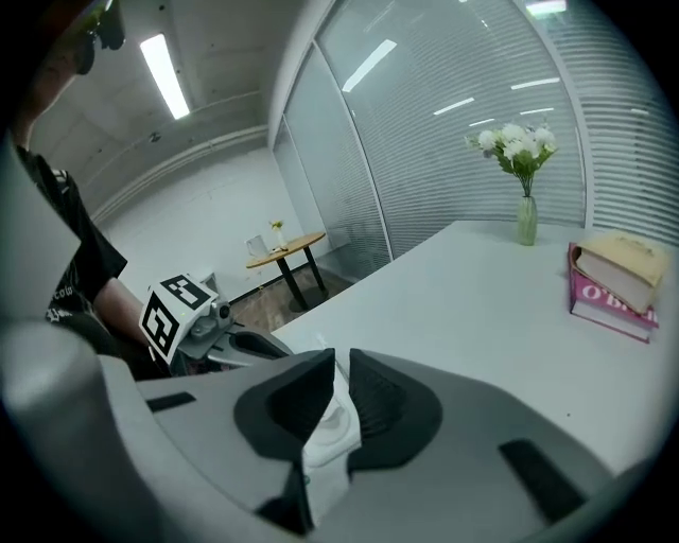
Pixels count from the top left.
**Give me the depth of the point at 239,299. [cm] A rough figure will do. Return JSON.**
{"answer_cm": 292}

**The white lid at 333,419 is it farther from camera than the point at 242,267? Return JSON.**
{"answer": false}

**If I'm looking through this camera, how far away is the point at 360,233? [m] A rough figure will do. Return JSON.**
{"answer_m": 1.47}

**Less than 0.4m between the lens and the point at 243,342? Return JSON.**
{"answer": true}

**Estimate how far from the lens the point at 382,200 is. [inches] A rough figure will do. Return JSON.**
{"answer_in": 41}

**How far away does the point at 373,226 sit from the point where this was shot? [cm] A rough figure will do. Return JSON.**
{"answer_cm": 125}

